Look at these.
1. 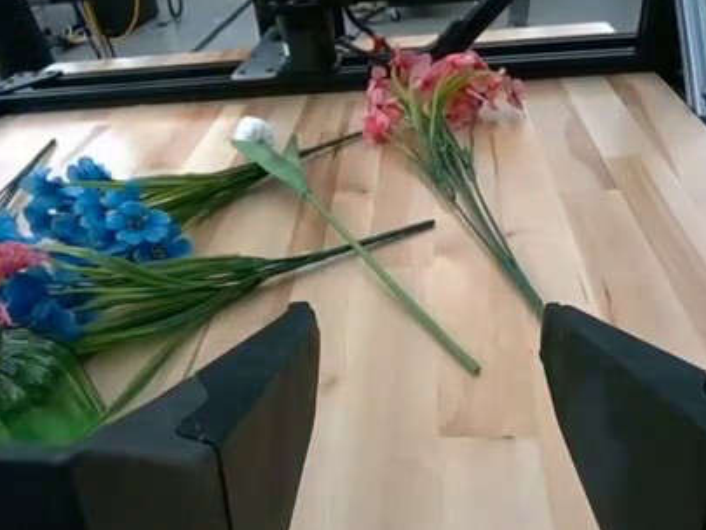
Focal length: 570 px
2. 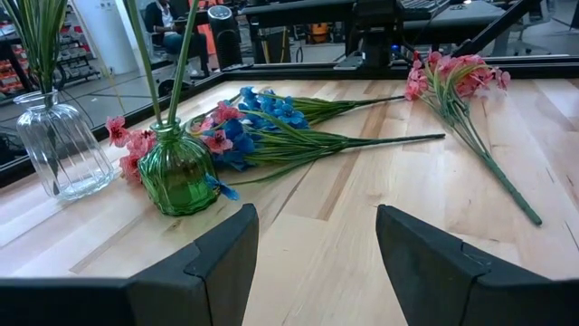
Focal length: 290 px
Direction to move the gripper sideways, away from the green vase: right.
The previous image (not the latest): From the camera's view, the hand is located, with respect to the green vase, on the right.
